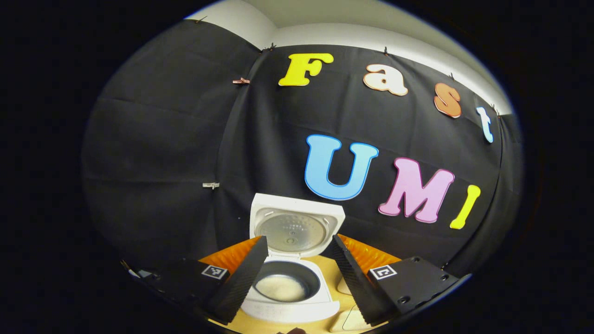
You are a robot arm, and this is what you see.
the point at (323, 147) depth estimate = 26 in
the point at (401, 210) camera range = 21 in
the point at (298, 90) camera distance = 27 in
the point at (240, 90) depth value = 30 in
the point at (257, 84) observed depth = 29 in
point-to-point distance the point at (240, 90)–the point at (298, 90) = 15 in
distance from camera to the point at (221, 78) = 24 in
